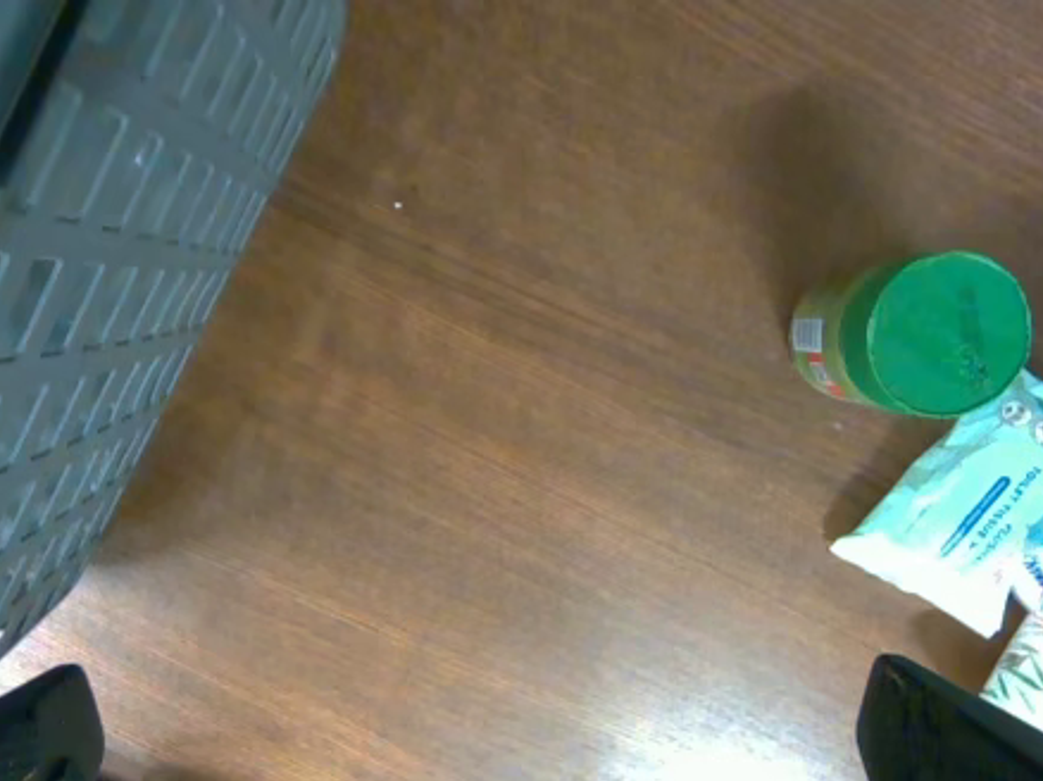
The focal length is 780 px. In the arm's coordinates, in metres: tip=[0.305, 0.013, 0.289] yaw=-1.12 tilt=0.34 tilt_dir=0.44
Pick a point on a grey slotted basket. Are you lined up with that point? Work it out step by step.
Grey slotted basket: at (25, 305)
Going straight down, the gripper lands at: (483, 431)
Offset right in the image ~ -0.105 m
Offset up in the image ~ 0.052 m
Image right, in the arm's axes = (cos(yaw), sin(yaw)) = (cos(-1.12), sin(-1.12)) = (0.436, -0.900)
Image up, in the arm's axes = (-sin(yaw), cos(yaw)) = (0.900, 0.436)
Move = offset right * image right + offset up * image up = -0.105 * (0.436, -0.900) + 0.052 * (0.900, 0.436) = (0.001, 0.117) m
New position = tip + move = (0.305, 0.013) + (0.001, 0.117) = (0.306, 0.130) m
Length of the move = sqrt(0.001**2 + 0.117**2) = 0.117 m
Lined up (within 0.02 m)? 0.117 >= 0.02, so no
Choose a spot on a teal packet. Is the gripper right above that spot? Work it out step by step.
Teal packet: at (1025, 455)
Going straight down, the gripper lands at: (483, 431)
Offset right in the image ~ 0.245 m
Offset up in the image ~ -0.003 m
Image right, in the arm's axes = (cos(yaw), sin(yaw)) = (cos(-1.12), sin(-1.12)) = (0.436, -0.900)
Image up, in the arm's axes = (-sin(yaw), cos(yaw)) = (0.900, 0.436)
Move = offset right * image right + offset up * image up = 0.245 * (0.436, -0.900) + (-0.003) * (0.900, 0.436) = (0.104, -0.222) m
New position = tip + move = (0.305, 0.013) + (0.104, -0.222) = (0.409, -0.209) m
Length of the move = sqrt(0.104**2 + (-0.222)**2) = 0.245 m
Lined up (within 0.02 m)? 0.245 >= 0.02, so no
